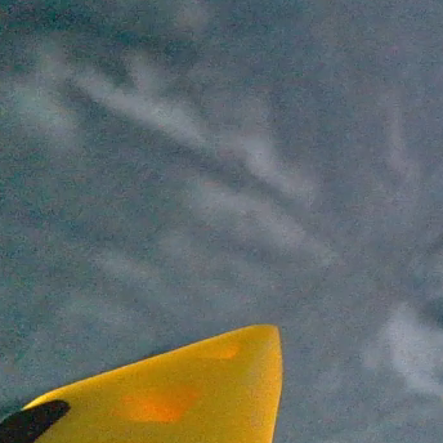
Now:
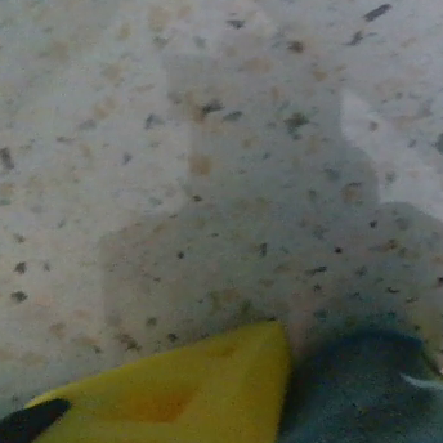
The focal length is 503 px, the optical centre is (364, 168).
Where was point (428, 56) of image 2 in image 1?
out of view
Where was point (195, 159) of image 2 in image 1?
out of view
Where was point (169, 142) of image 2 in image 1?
out of view
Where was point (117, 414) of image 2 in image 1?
on the gripper
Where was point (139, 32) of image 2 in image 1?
out of view
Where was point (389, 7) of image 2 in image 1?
out of view
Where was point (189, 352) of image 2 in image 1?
on the gripper
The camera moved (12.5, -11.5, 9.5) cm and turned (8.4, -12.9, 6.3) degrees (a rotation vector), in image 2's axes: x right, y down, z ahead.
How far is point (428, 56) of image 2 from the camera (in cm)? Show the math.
Same point in image 1: out of view, so can't triangulate
Estimated depth ≈ 9.1 cm
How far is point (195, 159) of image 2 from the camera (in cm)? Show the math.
Same point in image 1: out of view, so can't triangulate
Estimated depth ≈ 8.5 cm
